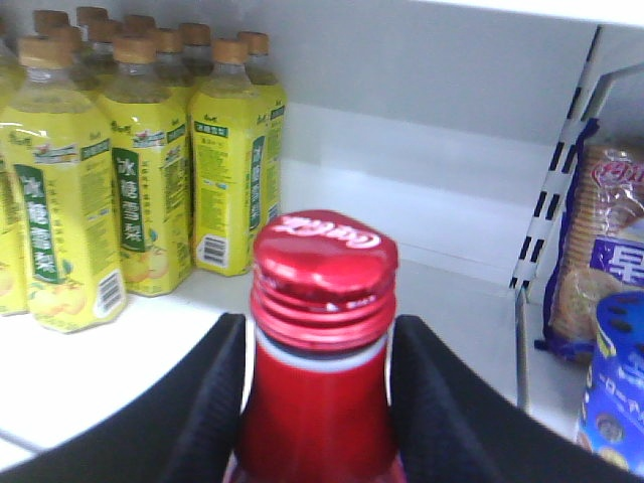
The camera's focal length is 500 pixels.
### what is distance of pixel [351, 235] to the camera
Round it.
10 cm.

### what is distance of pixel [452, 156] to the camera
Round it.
49 cm.

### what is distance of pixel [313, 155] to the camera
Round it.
54 cm.

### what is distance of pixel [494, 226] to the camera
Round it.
51 cm.

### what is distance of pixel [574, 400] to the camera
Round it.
38 cm.

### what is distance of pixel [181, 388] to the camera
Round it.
8 cm.

